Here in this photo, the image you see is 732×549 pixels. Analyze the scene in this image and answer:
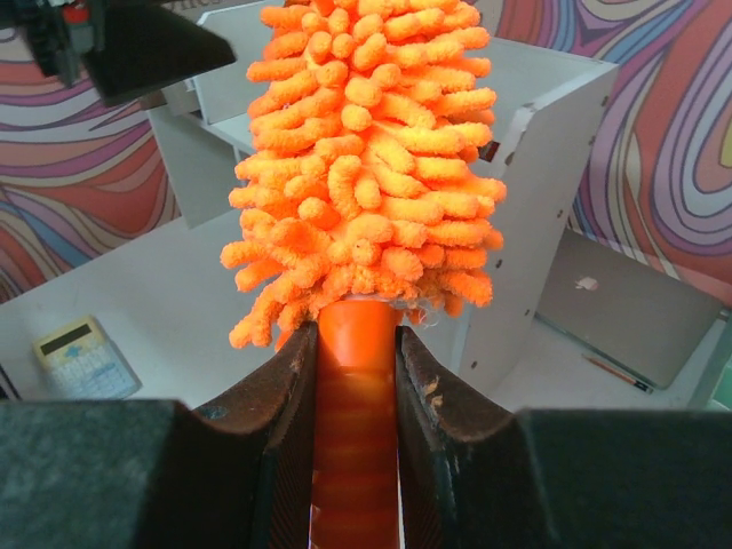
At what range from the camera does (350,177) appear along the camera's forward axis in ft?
0.448

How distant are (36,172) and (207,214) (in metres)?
0.257

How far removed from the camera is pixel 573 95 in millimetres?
295

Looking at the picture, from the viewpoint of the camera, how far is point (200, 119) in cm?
53.3

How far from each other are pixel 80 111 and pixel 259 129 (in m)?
0.705

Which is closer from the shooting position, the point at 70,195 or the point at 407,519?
the point at 407,519

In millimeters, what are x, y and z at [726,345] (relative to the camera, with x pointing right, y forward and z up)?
(419, 519, -77)

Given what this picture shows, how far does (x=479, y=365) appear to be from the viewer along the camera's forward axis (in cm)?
44.6

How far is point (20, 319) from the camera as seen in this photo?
25.35 inches

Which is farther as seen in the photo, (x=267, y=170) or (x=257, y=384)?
(x=267, y=170)

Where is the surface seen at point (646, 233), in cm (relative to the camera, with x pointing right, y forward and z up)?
(44.2, 70.5, 7.1)

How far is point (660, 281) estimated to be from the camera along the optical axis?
664 mm

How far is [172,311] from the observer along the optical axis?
65.0cm

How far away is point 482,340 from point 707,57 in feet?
1.562

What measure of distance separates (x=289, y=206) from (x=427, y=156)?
0.153 feet

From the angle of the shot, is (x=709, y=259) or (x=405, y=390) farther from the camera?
(x=709, y=259)

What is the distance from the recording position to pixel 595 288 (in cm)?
65.3

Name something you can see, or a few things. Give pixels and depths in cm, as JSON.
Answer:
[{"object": "shelf", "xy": [539, 137], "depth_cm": 28.9}, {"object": "calculator", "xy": [81, 356], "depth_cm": 57.1}]
